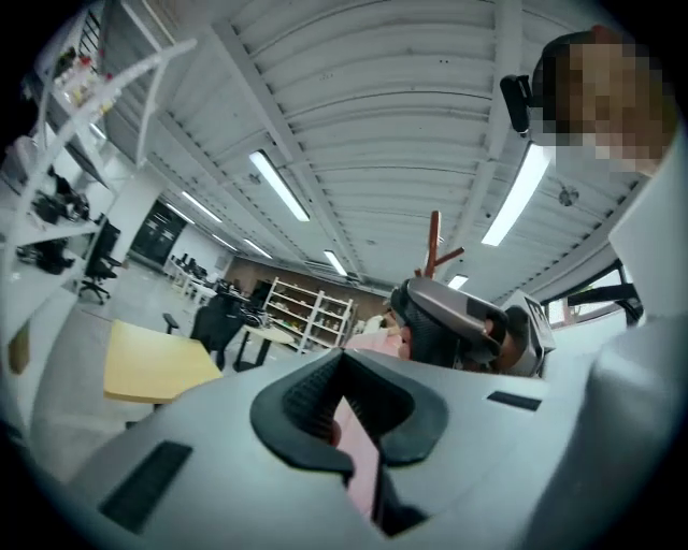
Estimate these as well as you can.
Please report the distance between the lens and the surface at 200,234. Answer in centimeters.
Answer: 416.6 cm
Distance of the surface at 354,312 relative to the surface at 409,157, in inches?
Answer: 145.9 in
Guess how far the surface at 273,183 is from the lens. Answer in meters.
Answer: 1.776 m
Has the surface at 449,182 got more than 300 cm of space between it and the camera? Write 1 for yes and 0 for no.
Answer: 0
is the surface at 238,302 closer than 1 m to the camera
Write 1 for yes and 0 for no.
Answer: 0
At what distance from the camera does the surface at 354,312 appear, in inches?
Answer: 169.6 in
